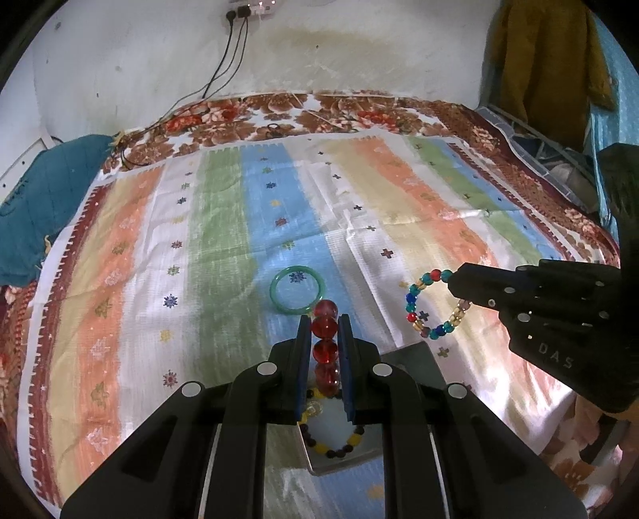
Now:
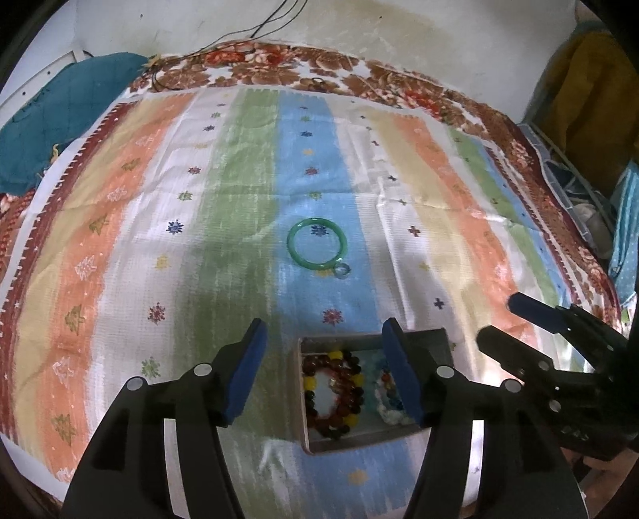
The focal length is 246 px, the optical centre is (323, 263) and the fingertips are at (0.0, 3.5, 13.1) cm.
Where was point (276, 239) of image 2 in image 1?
[261, 295]
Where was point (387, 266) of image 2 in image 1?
[367, 294]
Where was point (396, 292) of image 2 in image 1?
[379, 316]
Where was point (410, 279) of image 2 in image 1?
[391, 301]
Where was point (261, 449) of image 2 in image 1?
[281, 480]
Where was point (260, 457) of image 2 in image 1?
[282, 487]
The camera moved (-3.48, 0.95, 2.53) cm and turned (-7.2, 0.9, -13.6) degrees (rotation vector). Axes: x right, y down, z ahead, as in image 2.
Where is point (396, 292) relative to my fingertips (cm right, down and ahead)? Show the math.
In image 1: (379, 316)
Lens distortion: small
With the camera's turn undone = (379, 316) rotated by (7.2, -0.9, 13.6) degrees = (364, 295)
Shift in x = 364 - 396 = -32 px
Pixels from centre = 364 - 323 = 41 px
Depth = (focal length * move right - pixels from centre * move ahead) / shift = (246 * (-3.48) - 41 * 2.53) / (-32) = (-856.08 - 103.73) / (-32) = -959.81 / (-32) = 30.0 cm
Right of the camera ~ 9.2 cm
Down from the camera ~ 3.6 cm
Offset = (right, down, depth) - fingertips = (9.2, 3.6, 30.0) - (0.0, 3.5, 13.1) = (9.2, 0.1, 16.9) cm
Would closing now pinch that exact spot? no
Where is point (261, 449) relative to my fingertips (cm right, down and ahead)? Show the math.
In image 1: (281, 480)
Lens distortion: too large to triangulate
Estimated depth ~ 16.7 cm
Right of the camera ~ -5.5 cm
Down from the camera ~ 16.5 cm
Offset = (right, down, depth) - fingertips = (-5.5, 16.5, 16.7) - (0.0, 3.5, 13.1) = (-5.5, 13.0, 3.6) cm
Would closing now pinch that exact spot? no
